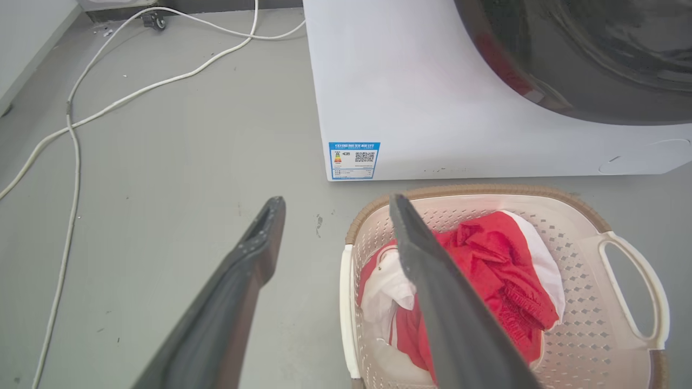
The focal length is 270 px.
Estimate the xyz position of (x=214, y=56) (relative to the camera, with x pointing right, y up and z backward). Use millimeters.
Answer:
(-342, 345, -695)

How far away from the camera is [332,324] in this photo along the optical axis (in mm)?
395

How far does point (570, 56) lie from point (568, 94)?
4.4 cm

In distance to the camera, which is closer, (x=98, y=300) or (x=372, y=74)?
(x=372, y=74)

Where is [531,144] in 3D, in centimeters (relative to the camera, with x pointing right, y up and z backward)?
(26.3, 5.9, -36.5)

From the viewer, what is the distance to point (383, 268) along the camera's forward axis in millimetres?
350

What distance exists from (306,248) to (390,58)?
32.6cm

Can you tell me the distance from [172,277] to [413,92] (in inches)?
18.45

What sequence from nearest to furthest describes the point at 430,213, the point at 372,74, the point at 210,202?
the point at 372,74, the point at 430,213, the point at 210,202

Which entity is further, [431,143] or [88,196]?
[88,196]

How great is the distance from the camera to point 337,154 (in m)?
0.386

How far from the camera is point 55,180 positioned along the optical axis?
0.532 meters

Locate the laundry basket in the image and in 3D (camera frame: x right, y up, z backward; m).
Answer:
[594, 324], at (0.294, -0.163, -0.293)

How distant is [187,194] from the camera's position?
0.511m

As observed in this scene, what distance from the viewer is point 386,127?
0.328 m

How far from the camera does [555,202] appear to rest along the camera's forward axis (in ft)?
1.034

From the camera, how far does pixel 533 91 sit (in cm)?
22.8

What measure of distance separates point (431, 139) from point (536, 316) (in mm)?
259
